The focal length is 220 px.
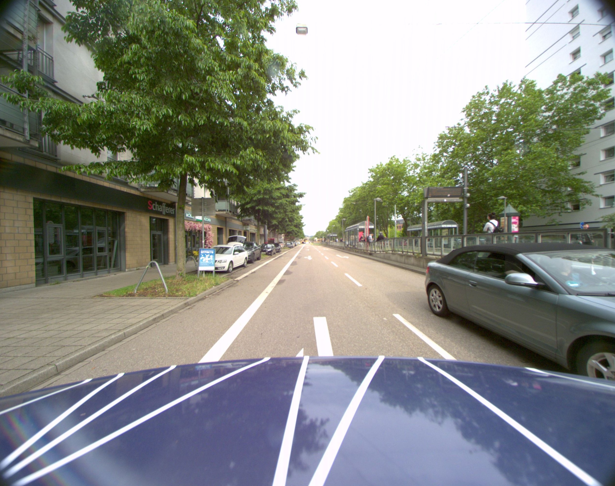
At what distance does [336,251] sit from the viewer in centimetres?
3320

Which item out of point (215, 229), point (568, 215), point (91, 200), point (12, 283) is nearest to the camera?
point (12, 283)

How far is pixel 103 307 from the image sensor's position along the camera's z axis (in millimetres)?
5657

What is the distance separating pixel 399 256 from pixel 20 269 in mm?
15433

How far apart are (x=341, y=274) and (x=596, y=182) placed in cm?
3725

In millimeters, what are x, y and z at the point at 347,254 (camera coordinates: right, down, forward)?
(4367, 1328, 24546)

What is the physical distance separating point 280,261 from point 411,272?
37.8ft

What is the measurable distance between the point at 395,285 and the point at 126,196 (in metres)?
12.9

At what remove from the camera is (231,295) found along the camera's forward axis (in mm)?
7433

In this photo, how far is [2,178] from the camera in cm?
639

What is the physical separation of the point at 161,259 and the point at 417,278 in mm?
15021

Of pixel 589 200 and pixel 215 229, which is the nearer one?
pixel 215 229

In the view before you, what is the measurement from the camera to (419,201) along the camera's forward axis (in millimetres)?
32572

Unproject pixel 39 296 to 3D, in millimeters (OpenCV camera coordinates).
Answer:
(-8119, 1623, 6654)

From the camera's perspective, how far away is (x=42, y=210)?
782cm

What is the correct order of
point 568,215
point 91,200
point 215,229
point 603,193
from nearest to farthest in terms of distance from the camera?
1. point 91,200
2. point 215,229
3. point 603,193
4. point 568,215

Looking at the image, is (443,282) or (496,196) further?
(496,196)

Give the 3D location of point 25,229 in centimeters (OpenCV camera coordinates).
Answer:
(-898, -41, 705)

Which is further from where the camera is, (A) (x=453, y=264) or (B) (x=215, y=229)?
(B) (x=215, y=229)

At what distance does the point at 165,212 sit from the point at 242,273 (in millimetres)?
6378

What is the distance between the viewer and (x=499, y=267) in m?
3.43

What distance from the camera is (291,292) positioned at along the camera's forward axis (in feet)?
24.4

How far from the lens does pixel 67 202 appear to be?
8296 mm
